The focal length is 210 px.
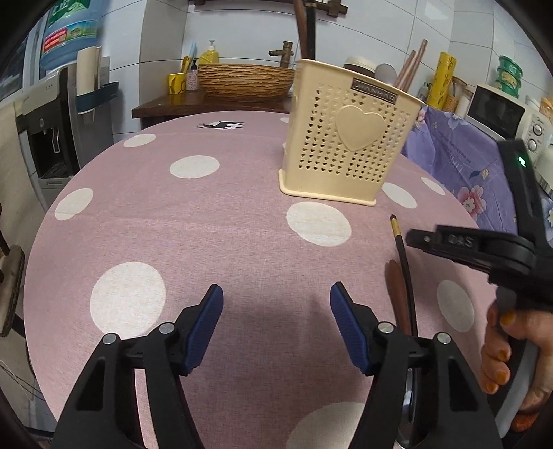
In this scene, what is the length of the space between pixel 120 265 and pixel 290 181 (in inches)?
7.76

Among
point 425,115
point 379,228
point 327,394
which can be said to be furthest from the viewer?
point 425,115

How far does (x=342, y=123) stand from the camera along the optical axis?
18.3cm

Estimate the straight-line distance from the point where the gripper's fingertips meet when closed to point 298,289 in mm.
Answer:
35

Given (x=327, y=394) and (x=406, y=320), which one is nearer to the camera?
(x=327, y=394)

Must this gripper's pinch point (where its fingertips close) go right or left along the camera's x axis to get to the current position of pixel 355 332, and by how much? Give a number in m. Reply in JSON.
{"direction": "right", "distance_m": 0.030}

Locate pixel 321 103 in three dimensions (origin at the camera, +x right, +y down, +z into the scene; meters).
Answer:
(0.041, -0.121, 0.169)

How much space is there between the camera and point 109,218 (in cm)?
17.7

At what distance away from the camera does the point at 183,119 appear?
0.431 metres

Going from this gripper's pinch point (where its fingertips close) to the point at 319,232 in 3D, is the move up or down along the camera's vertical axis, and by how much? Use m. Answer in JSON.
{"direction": "up", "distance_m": 0.035}

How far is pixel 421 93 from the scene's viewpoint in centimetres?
79.5

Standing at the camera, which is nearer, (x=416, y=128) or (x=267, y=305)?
(x=267, y=305)

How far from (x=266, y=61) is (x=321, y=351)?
1.149 m

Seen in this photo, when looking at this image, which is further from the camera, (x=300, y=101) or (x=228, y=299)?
(x=300, y=101)

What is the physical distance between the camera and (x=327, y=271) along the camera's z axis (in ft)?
0.575

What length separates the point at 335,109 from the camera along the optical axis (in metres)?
0.174

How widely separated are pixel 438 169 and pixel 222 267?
97.3 cm

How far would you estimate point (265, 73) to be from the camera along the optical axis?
0.545 m

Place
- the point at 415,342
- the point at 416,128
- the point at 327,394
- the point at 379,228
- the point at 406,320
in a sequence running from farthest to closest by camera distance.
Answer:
the point at 416,128 > the point at 379,228 > the point at 406,320 > the point at 327,394 > the point at 415,342

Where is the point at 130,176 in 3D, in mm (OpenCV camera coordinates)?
(-204, -78, 236)

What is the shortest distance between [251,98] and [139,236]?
643 millimetres

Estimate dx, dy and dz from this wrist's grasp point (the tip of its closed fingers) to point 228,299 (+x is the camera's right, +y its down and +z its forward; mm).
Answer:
(-34, 14, 14)

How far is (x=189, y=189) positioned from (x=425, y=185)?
45.1cm

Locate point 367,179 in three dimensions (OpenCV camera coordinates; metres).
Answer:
(0.110, -0.064, 0.236)

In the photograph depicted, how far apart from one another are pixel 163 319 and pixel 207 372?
48 mm

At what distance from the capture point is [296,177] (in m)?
0.234

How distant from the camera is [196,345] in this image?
0.069m
